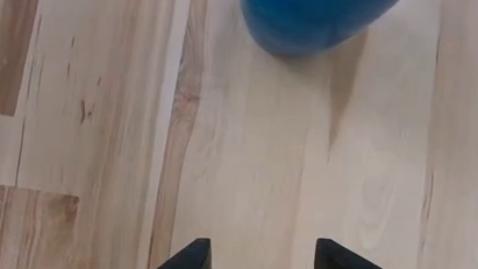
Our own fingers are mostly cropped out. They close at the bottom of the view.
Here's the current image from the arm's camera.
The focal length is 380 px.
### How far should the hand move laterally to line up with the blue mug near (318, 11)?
0.027 metres right to line up with the blue mug near (318, 11).

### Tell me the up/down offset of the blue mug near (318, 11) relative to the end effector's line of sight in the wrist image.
Moving 0.074 metres up aligns it.

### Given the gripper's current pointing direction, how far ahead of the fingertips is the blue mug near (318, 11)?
0.090 metres.

